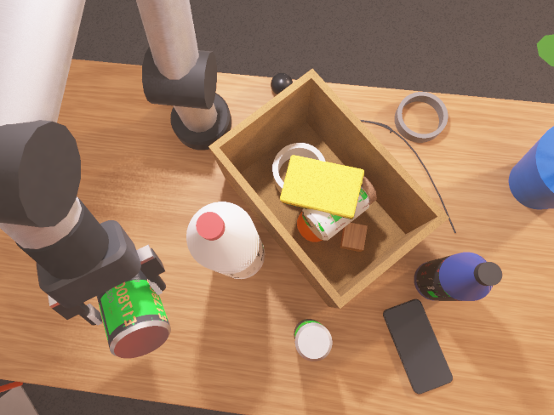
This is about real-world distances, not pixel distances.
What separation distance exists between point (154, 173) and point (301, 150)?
28.2 centimetres

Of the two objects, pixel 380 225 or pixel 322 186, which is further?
pixel 380 225

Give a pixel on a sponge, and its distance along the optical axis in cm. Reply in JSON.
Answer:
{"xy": [322, 186], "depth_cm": 64.0}

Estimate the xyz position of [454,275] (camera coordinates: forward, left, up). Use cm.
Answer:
(58.7, -24.4, -9.4)

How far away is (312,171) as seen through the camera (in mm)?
646

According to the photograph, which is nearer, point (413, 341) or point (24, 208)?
point (24, 208)

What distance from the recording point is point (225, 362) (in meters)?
0.72

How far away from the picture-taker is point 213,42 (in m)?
1.65

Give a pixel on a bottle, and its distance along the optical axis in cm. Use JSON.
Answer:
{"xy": [225, 241], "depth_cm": 48.7}

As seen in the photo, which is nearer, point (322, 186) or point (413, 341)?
point (322, 186)

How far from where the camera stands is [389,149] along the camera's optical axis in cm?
79.8

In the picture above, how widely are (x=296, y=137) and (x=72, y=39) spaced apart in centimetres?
50.4

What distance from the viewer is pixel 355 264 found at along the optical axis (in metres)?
0.75

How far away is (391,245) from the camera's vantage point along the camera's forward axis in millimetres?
757

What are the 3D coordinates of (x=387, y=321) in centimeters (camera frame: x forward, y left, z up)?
(72.5, -18.9, -19.5)

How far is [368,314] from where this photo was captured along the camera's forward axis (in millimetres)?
736

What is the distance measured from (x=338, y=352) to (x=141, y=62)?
1.38 m

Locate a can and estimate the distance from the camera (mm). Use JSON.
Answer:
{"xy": [312, 340], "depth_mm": 601}

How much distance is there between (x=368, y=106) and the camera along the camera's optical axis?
32.19 inches

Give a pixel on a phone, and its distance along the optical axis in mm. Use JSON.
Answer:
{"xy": [417, 346], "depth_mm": 715}

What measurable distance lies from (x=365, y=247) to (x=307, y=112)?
0.864 feet
